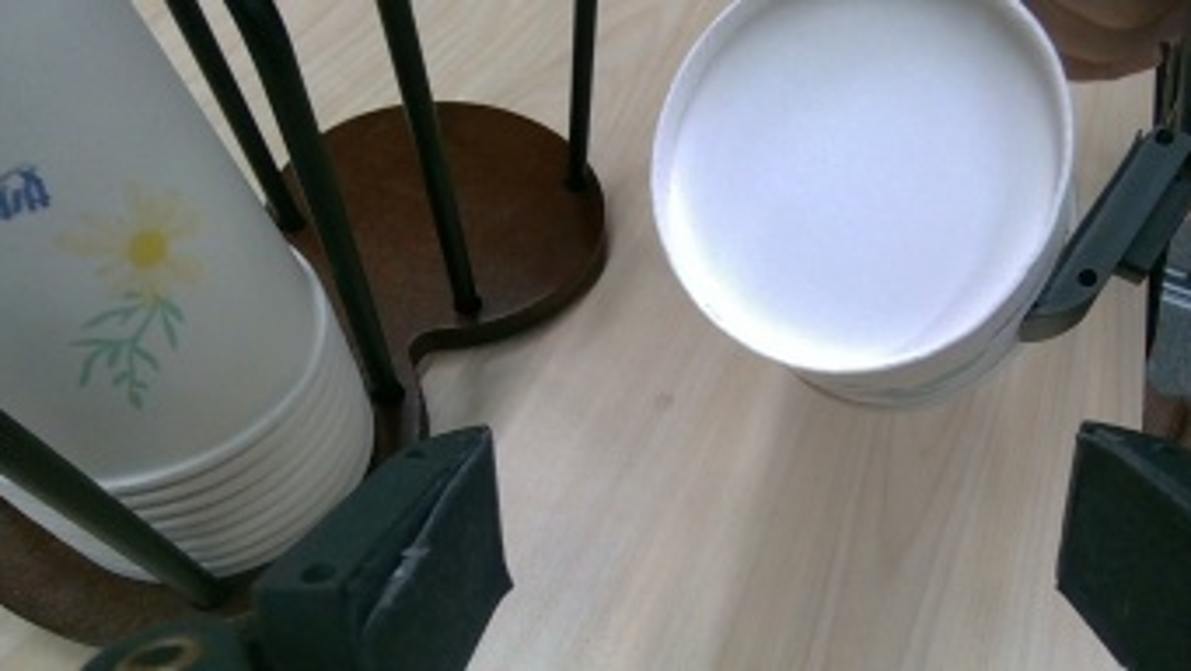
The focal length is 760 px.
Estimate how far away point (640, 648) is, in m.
0.192
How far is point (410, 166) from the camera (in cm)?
25.7
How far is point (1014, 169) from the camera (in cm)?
9.0
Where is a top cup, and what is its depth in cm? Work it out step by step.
Pixel: (864, 148)
Edge pixels: (654, 202), (1067, 202)
Size in the image = 1067 − 654 = 413 px
Physical size ≈ 5.1 cm
Distance = focal length × physical size / size in the image = 760 × 5.1 / 413 = 9.4 cm
